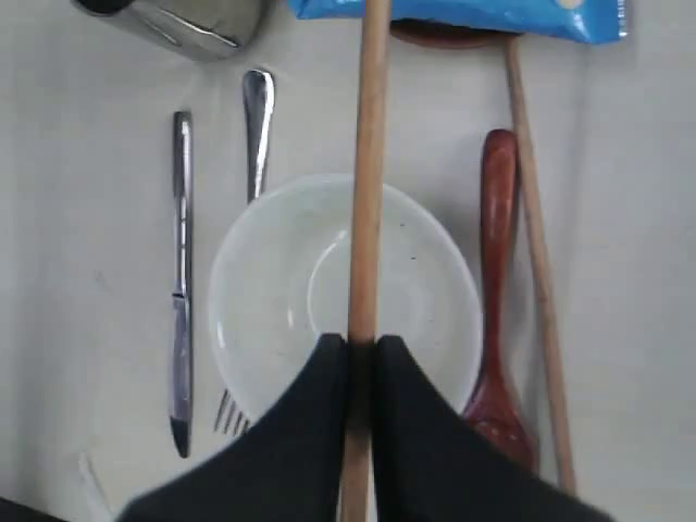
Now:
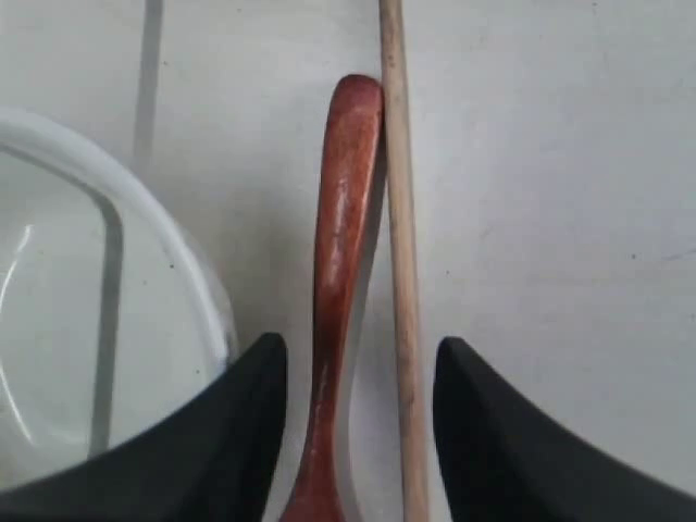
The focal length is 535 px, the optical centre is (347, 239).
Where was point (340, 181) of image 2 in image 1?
[493, 192]
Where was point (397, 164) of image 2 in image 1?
[527, 180]
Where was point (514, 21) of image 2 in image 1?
[596, 89]
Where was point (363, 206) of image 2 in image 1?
[509, 206]
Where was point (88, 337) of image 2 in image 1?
[341, 297]
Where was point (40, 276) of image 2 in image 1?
[311, 263]
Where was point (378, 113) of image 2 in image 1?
[513, 151]
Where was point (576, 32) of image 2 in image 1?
[636, 92]
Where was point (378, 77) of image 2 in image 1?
[512, 130]
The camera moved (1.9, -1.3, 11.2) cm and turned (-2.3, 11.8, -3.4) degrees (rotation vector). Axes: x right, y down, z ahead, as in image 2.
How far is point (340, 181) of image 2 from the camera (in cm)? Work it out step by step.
Same point in image 1: (493, 192)
Lens distortion: small
With the camera's turn undone = (493, 192) rotated by (2.3, -11.8, 3.4) degrees = (383, 177)
Disparity in x = 383 - 340 = 43 px
Pixels from centre = 383 - 347 = 36 px
Depth = (focal length * move right - pixels from centre * move ahead) / disparity = (535 * 1.9 - 36 * 11.2) / 43 = (1016.5 - 403.2) / 43 = 613.3 / 43 = 14.3 cm
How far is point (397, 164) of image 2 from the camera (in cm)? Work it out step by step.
Same point in image 1: (527, 180)
Lens distortion: small
With the camera's turn undone = (527, 180) rotated by (2.3, -11.8, 3.4) degrees = (415, 169)
Disparity in x = 415 - 397 = 18 px
Pixels from centre = 415 - 347 = 68 px
Depth = (focal length * move right - pixels from centre * move ahead) / disparity = (535 * 1.9 - 68 * 11.2) / 18 = (1016.5 - 761.6) / 18 = 254.9 / 18 = 14.2 cm
